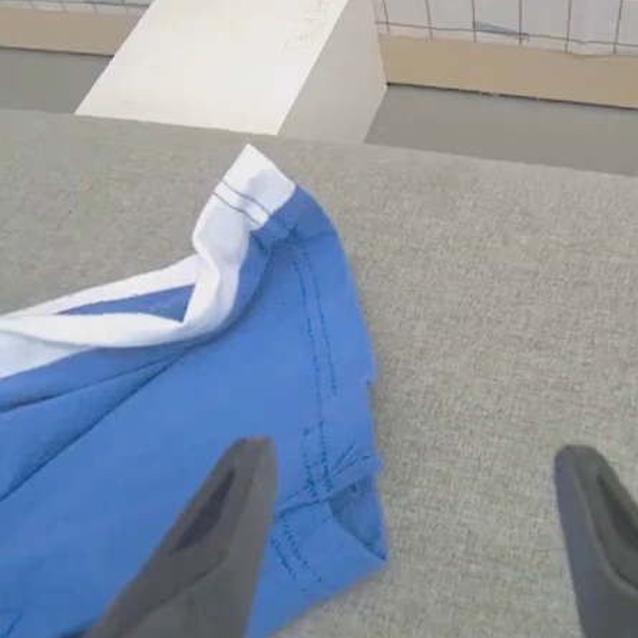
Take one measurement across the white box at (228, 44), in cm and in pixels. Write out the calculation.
Real size: about 26.8 cm
Edge pixels: (129, 37), (379, 56)
Size in pixels = sqrt((379 - 129)^2 + (56 - 37)^2) = 251 px
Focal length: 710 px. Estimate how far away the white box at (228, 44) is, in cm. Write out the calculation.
Distance from the camera = focal length * real size / size in pixels = 710 * 26.8 / 251 = 75.8 cm
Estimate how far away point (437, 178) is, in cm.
29.5
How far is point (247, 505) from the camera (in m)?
0.092
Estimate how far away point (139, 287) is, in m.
0.252
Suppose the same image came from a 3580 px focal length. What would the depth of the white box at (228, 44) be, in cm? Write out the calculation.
Distance from the camera = focal length * real size / size in pixels = 3580 * 26.8 / 251 = 382.2 cm
